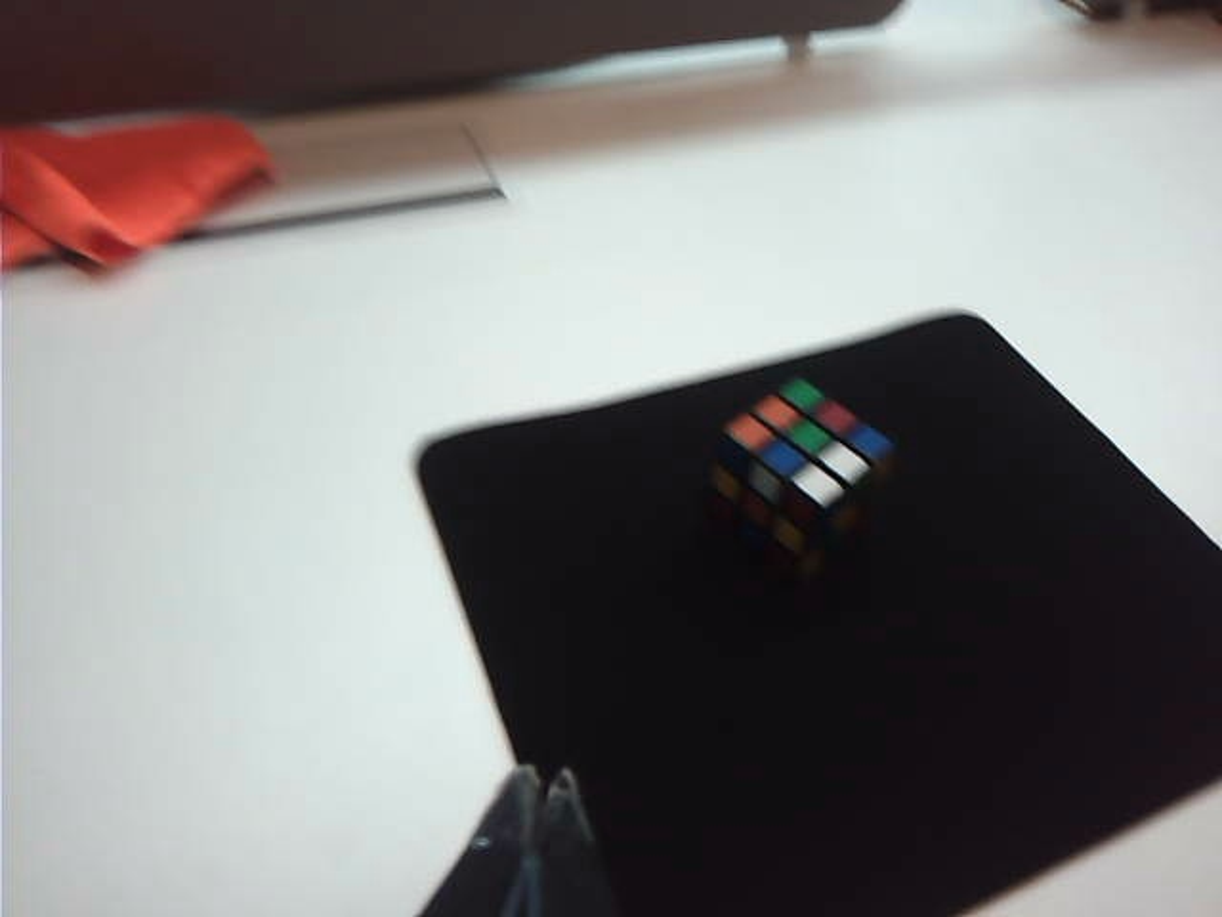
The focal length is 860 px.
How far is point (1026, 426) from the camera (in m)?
0.486
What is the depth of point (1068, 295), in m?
0.575
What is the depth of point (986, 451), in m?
0.471
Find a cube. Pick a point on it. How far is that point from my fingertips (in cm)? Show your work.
Where the fingertips would meet: pixel (542, 808), depth ~ 9.5 cm
Cube: pixel (795, 472), depth ~ 37.3 cm
Ahead = object depth - fingertip depth = 37.3 - 9.5 = 27.8 cm
Right of the fingertips ~ 8.2 cm
Down from the fingertips ~ -3.3 cm
Straight-line distance = sqrt(ahead**2 + right**2 + down**2) = sqrt(27.8**2 + 8.2**2 + (-3.3)**2) = 29.2 cm
